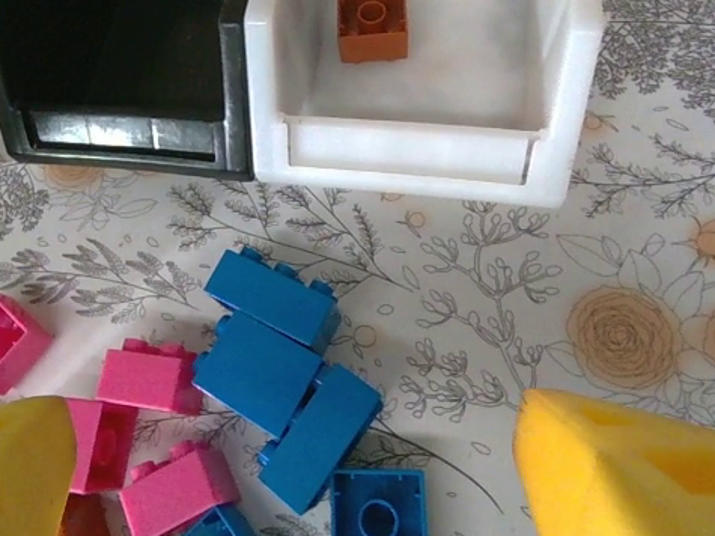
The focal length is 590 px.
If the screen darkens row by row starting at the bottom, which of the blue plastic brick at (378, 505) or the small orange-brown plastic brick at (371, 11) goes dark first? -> the blue plastic brick
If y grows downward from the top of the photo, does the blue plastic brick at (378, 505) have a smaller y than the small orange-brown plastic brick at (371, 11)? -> no
